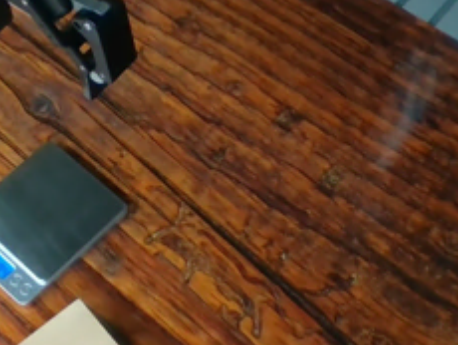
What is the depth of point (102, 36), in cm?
54.8
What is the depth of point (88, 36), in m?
0.551
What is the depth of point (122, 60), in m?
0.581
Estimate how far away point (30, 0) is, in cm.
55.8
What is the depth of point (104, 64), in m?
0.566
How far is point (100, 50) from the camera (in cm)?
55.5
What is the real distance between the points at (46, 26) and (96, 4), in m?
0.046
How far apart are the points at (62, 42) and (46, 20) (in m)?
0.017
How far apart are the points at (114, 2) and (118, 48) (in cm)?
4.6
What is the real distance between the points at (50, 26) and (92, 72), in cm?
4.7
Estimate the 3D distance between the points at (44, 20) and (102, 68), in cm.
4.5
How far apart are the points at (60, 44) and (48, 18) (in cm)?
1.8
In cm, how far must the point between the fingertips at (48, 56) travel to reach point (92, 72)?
6.1
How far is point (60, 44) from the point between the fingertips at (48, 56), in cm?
7.5
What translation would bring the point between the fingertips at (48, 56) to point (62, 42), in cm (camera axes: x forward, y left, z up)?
-7.5, -2.2, 0.2
